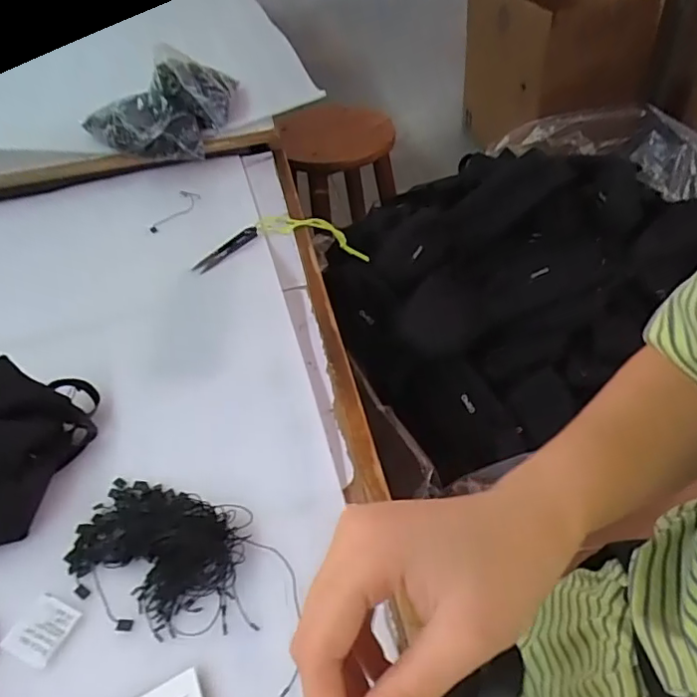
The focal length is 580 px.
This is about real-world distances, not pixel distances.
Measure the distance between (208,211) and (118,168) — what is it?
0.463 feet

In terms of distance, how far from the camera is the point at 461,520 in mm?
214

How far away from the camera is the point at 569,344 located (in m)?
0.783

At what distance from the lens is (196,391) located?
20.63 inches

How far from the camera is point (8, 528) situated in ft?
1.417

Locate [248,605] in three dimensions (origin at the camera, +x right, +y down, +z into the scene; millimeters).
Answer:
(-67, 173, 387)

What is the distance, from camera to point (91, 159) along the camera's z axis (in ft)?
2.553

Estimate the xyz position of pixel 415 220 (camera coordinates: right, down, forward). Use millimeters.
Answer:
(99, -188, 846)

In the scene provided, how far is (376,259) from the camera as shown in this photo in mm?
808

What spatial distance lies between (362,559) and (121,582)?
0.280m

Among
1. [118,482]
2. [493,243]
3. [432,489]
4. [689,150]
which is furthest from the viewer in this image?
[689,150]

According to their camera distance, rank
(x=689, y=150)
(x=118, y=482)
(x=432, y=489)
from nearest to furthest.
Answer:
(x=118, y=482) → (x=432, y=489) → (x=689, y=150)

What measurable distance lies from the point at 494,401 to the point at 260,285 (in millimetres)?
355

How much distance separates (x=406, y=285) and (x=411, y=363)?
0.153 meters

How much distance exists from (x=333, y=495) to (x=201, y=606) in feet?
0.401

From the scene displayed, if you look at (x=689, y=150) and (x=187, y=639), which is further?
(x=689, y=150)

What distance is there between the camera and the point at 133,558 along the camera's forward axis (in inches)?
16.35

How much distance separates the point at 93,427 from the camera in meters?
0.497

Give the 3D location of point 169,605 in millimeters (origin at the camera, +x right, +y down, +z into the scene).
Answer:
(-122, 175, 392)

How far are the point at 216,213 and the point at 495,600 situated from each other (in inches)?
26.55

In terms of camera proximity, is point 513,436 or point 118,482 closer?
point 118,482

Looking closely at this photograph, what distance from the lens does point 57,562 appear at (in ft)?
1.391

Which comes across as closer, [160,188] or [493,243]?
[160,188]
